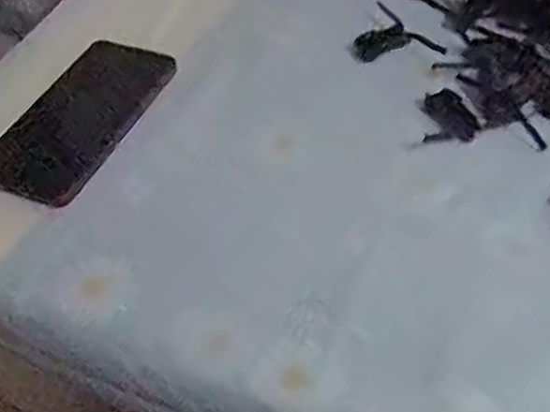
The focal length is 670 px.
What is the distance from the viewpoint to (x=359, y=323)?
1.282 ft

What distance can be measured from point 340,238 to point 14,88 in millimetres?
265

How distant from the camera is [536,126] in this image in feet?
1.608

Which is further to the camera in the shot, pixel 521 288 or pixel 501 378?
pixel 521 288

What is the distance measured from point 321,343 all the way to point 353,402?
0.038 m

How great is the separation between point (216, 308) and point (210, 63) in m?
0.226

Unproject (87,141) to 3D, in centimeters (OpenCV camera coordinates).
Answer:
(-13.5, -4.6, 48.3)

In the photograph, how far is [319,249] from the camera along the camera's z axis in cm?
42.6

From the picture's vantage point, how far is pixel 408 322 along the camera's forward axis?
39.2cm

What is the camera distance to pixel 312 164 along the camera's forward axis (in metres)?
0.472

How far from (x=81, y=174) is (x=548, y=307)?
0.316 metres

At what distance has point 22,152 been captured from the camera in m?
0.474

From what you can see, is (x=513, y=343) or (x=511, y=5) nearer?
(x=513, y=343)

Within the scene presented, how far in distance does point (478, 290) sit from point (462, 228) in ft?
0.158

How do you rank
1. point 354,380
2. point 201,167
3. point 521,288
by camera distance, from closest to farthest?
point 354,380
point 521,288
point 201,167

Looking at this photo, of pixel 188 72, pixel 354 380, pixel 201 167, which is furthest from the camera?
pixel 188 72

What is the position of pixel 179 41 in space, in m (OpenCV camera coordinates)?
(-0.080, -0.137, 0.558)

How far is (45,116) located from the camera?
1.609 ft

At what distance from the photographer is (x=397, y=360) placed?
0.376 metres

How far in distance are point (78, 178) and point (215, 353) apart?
0.166 m

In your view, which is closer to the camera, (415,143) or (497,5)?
(415,143)

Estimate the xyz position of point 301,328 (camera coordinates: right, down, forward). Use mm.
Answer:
(15, 71, 389)

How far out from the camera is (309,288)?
40.8 centimetres
